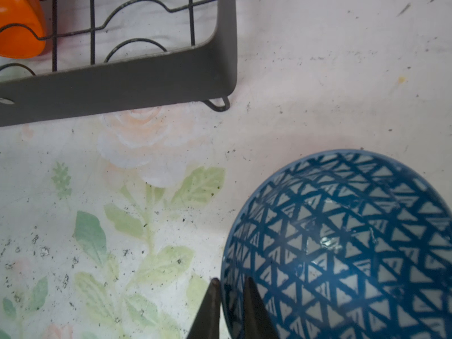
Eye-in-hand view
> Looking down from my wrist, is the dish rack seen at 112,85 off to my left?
yep
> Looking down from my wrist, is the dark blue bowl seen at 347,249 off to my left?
nope
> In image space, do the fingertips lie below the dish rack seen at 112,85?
yep
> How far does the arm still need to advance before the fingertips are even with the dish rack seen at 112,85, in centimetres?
approx. 6.5 cm
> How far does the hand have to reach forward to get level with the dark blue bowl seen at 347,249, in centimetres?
approx. 3.2 cm
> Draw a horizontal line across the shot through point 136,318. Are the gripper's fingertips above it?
yep
